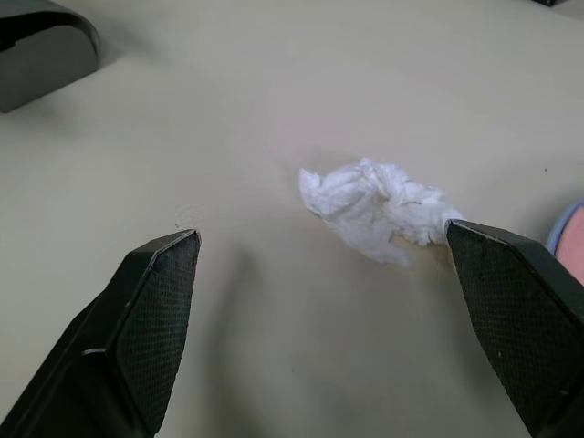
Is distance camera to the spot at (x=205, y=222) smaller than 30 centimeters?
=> yes
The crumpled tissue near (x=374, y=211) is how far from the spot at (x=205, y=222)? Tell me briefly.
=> 6.3 centimeters or so.
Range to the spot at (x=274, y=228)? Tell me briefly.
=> 13.9 centimeters or so.
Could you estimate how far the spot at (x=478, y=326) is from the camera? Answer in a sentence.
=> I'd say 8.3 centimeters.
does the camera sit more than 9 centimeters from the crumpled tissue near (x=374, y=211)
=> yes
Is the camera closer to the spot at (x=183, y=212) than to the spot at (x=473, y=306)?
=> no
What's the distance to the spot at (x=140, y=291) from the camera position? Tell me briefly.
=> 6.4 centimeters from the camera.
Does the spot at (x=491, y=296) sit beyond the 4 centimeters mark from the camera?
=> yes
